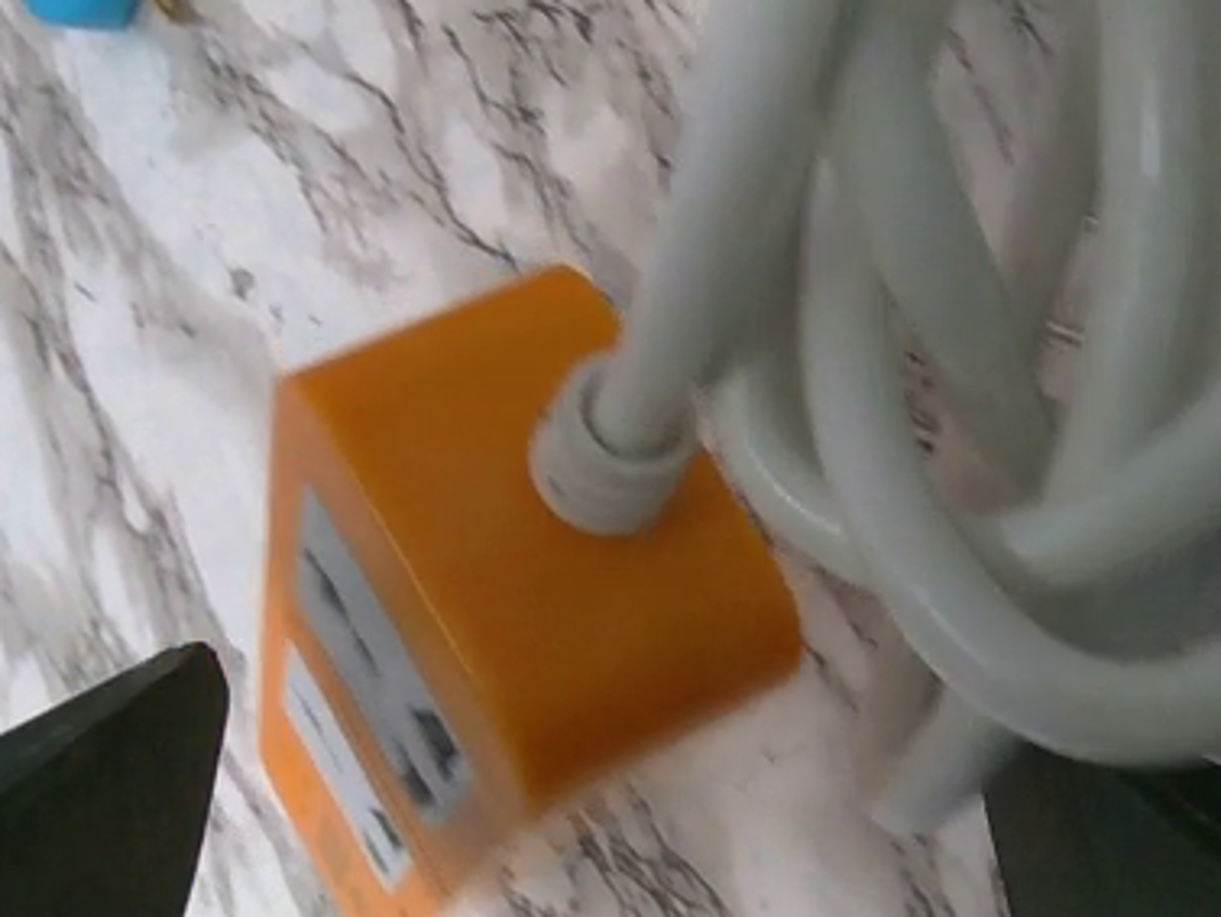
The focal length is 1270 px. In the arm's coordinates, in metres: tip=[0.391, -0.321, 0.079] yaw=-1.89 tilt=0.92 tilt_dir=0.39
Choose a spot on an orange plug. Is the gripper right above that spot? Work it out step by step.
Orange plug: at (516, 591)
Spot straight below the gripper: (597, 685)
Error right in the image ≈ 0.018 m, ignoring height (the point only appears left of the landing spot because of the viewpoint)
Error up in the image ≈ 0.022 m
Image right, in the arm's axes = (cos(yaw), sin(yaw)) = (cos(-1.89), sin(-1.89)) = (-0.314, -0.949)
Image up, in the arm's axes = (-sin(yaw), cos(yaw)) = (0.949, -0.314)
Move = error right · image right + error up · image up = 0.018 · (-0.314, -0.949) + 0.022 · (0.949, -0.314) = (0.015, -0.024) m
Target = tip + move = (0.391, -0.321) + (0.015, -0.024) = (0.406, -0.345) m
Length of the move = √(0.015² + (-0.024)²) = 0.028 m
Lined up (within 0.02 m)? 0.028 ≥ 0.02, so no
